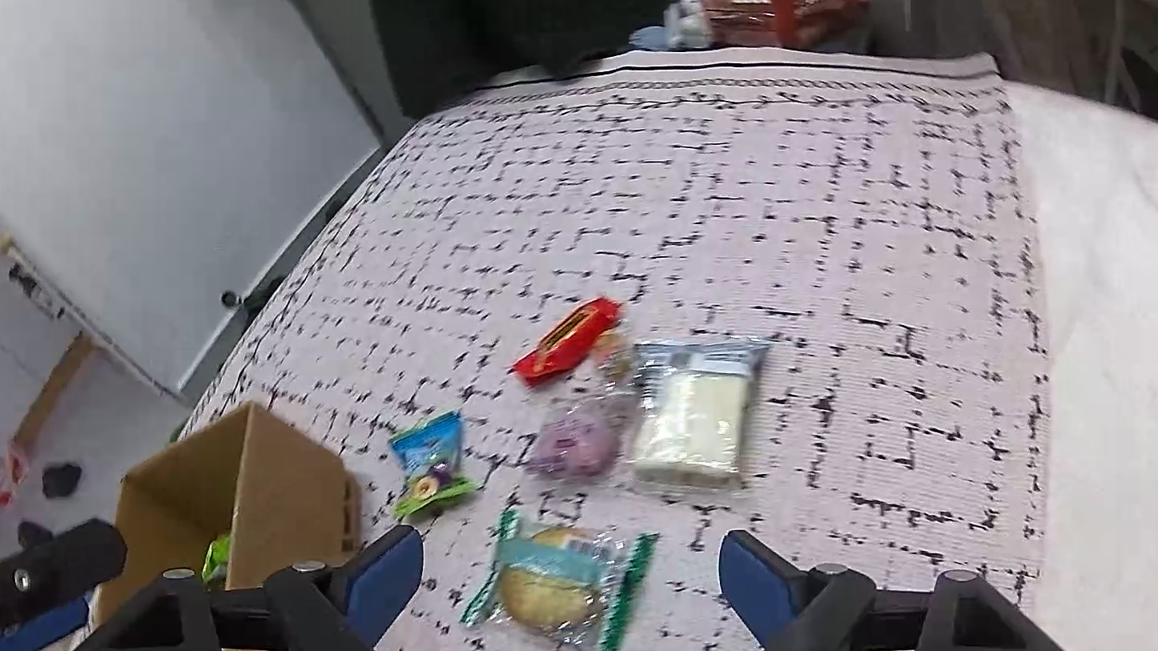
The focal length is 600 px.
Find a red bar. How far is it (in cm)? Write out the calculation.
Position in the image: (568, 339)
Endpoints: (524, 384), (615, 301)
Size in the image = √((615 - 524)² + (384 - 301)²) = 123 px
Real size ≈ 7.3 cm
Distance = focal length · real size / size in the image = 600 · 7.3 / 123 = 35.6 cm
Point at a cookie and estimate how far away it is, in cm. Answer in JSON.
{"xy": [552, 587], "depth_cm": 25.6}
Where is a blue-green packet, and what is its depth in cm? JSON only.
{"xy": [432, 463], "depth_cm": 33.0}
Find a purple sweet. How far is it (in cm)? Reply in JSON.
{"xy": [576, 447], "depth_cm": 29.0}
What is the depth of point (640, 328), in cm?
34.9
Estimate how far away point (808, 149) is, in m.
0.385
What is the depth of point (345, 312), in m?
0.483
